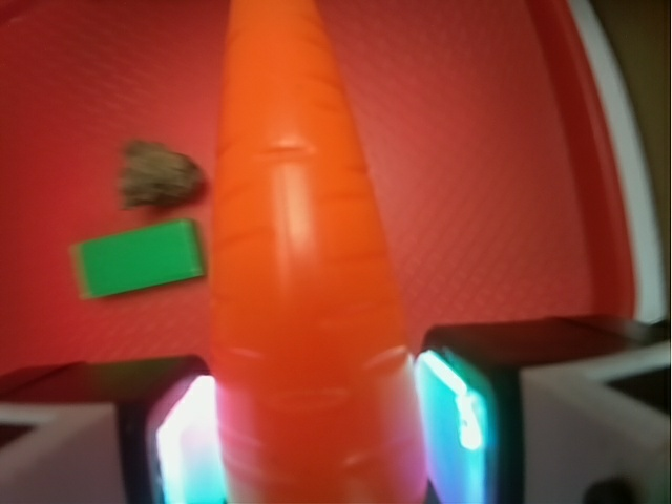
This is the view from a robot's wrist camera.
estimated depth of the spot at (405, 285):
0.192 meters
the spot at (108, 85) z-depth:
0.191 meters
lens-to-spot at (108, 256) distance:
0.182 meters
camera depth of the spot at (34, 49):
0.191 meters
sensor-to-spot at (568, 37) distance:
0.172 meters
viewer distance to the spot at (404, 61):
0.191 meters
